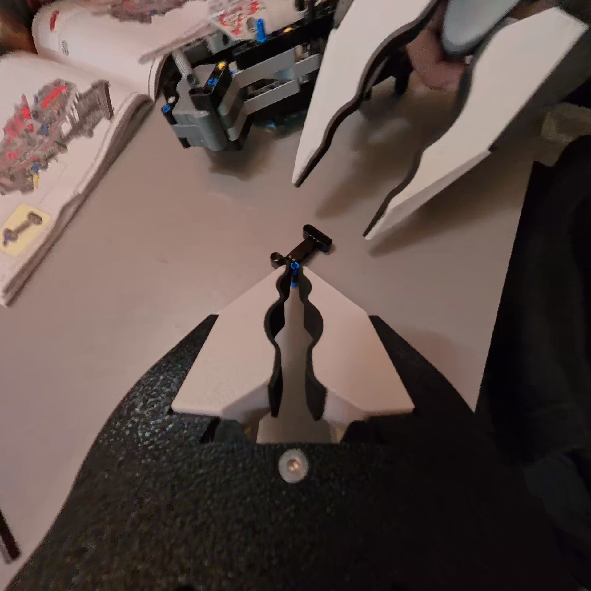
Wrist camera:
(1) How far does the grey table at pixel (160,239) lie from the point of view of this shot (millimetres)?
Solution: I'd estimate 184 mm.
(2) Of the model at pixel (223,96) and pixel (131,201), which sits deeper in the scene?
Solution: The more distant is pixel (131,201).
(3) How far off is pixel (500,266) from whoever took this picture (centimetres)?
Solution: 16.8 cm or so.
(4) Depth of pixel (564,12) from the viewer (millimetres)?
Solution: About 85 mm.
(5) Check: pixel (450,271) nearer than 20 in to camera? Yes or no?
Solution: Yes.
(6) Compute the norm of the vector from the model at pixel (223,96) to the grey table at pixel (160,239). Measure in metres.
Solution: Around 0.103 m.
